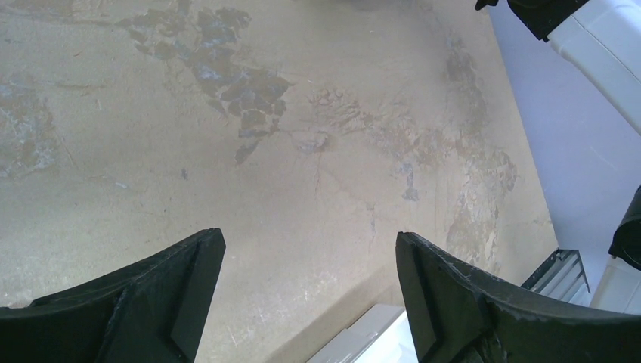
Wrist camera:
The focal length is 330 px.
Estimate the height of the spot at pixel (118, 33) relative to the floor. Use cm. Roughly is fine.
It's 0 cm up.

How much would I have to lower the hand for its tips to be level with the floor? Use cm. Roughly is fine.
I'd estimate 20 cm.

